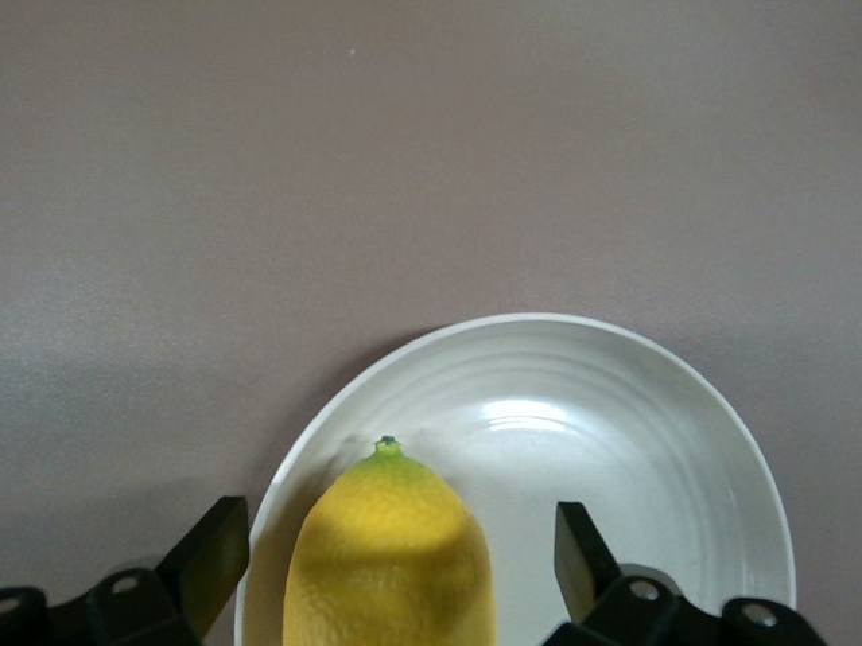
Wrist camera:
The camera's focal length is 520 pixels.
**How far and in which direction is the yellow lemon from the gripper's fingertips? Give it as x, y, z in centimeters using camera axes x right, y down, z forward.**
(-0.1, -0.2, -3.1)

